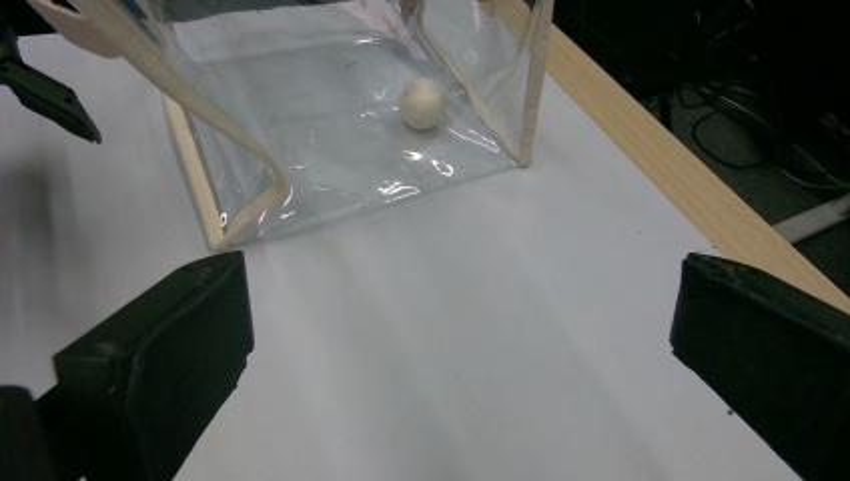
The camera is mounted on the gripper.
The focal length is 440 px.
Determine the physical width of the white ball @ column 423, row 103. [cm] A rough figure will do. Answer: Around 4 cm across.
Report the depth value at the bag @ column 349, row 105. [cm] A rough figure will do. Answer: 37 cm or so.
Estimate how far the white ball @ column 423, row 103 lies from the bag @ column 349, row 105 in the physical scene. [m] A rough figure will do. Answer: approx 0.07 m
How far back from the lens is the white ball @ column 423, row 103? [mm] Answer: The white ball @ column 423, row 103 sits about 345 mm away.
